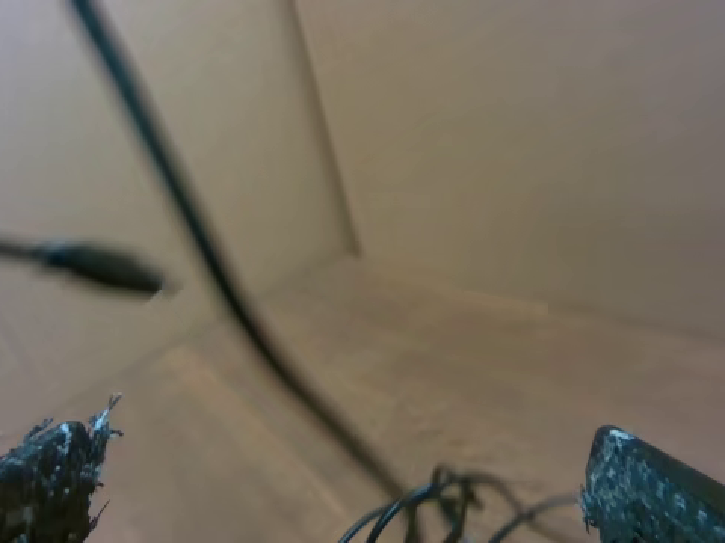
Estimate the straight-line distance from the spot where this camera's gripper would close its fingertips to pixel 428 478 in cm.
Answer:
39.0

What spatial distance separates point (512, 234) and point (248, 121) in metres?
0.53

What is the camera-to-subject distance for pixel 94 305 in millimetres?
797

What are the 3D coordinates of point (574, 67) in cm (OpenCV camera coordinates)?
(21.7, -20.9, 50.2)

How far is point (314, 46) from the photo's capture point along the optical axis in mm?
832

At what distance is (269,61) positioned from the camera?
90.6 cm

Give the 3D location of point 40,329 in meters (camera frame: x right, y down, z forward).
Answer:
(-0.506, 0.091, 0.754)

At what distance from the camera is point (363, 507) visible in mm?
441

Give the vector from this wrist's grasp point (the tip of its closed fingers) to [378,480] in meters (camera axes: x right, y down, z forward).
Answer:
(0.017, 0.163, 0.368)

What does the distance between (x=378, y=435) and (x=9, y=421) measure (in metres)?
0.61

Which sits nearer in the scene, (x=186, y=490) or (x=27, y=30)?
(x=186, y=490)

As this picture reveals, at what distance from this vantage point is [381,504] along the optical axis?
0.44 metres

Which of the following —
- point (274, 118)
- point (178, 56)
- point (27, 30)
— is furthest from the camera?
point (274, 118)

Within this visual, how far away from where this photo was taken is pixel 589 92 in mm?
502

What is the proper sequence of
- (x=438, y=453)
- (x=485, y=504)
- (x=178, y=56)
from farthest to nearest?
(x=178, y=56) → (x=438, y=453) → (x=485, y=504)

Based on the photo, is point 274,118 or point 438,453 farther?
point 274,118

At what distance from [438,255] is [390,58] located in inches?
12.34

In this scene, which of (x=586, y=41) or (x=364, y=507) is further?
(x=586, y=41)

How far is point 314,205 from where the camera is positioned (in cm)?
100.3

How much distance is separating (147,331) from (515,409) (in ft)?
2.10

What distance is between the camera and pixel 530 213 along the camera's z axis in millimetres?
626

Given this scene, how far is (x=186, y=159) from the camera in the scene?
85.3cm

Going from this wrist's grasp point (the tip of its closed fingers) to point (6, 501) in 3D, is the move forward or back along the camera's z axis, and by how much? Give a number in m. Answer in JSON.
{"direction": "back", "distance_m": 0.029}

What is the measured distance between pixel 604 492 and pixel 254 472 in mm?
496

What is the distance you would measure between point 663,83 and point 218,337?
2.450 feet

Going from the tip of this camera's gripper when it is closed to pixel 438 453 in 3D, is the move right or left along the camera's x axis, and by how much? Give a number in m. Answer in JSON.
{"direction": "right", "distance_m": 0.076}

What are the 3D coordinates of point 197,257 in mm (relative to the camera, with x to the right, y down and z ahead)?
(-301, -26, 886)
